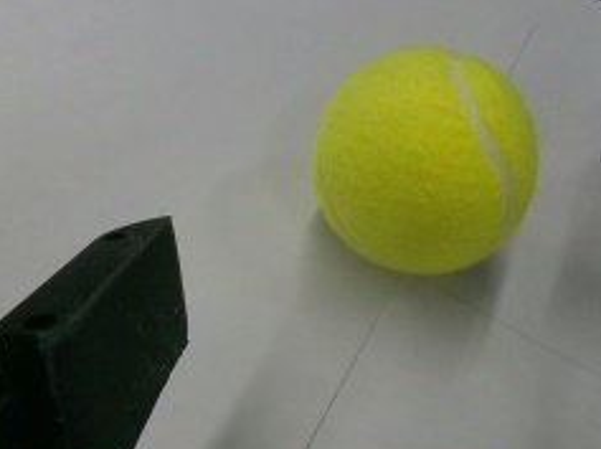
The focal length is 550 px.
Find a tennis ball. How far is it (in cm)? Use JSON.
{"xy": [424, 140], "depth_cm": 13.8}
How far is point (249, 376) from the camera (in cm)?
15.6
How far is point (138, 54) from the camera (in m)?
0.21
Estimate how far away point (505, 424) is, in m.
0.17
